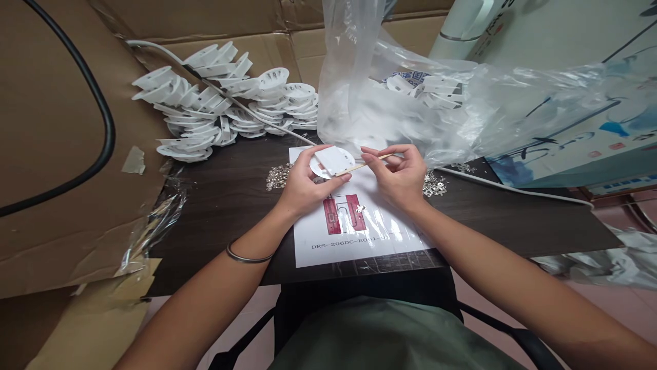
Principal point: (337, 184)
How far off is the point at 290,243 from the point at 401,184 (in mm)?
202

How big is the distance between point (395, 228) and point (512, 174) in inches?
9.48

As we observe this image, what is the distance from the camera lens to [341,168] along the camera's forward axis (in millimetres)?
228

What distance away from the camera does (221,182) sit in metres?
0.31

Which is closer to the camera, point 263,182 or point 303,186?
point 303,186

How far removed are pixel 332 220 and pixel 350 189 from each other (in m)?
0.08

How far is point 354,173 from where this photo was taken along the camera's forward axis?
1.002ft

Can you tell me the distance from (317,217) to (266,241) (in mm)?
89

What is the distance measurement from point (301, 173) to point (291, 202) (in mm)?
53

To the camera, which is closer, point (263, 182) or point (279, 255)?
point (279, 255)

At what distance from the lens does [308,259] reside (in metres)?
0.23

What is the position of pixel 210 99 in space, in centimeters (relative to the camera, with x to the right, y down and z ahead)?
(-22.7, -20.1, 28.9)

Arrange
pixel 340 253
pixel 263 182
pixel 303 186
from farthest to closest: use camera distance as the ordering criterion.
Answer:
1. pixel 263 182
2. pixel 340 253
3. pixel 303 186

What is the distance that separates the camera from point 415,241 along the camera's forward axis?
0.802ft

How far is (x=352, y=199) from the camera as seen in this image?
283mm

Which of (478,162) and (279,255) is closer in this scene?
(279,255)

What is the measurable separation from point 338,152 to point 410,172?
0.354ft

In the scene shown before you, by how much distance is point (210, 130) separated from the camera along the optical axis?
1.058 ft

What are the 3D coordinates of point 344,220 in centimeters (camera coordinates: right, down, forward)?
(1.1, 7.8, 26.3)

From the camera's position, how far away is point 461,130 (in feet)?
0.89

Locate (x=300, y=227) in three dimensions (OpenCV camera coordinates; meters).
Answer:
(-0.059, 0.093, 0.261)

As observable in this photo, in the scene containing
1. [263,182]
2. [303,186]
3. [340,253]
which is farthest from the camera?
[263,182]

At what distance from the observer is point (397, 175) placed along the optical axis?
21.3 cm
